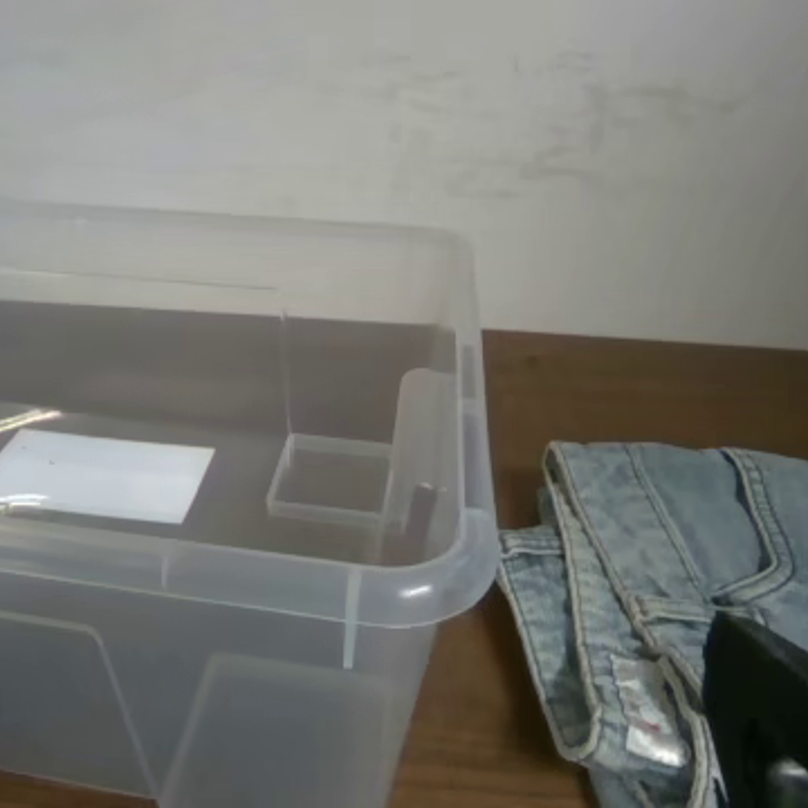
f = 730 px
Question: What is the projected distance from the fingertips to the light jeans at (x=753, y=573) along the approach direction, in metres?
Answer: 0.185 metres

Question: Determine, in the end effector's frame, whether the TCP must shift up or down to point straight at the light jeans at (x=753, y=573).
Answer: down

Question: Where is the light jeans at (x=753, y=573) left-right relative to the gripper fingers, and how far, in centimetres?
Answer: 19.8 centimetres to the right

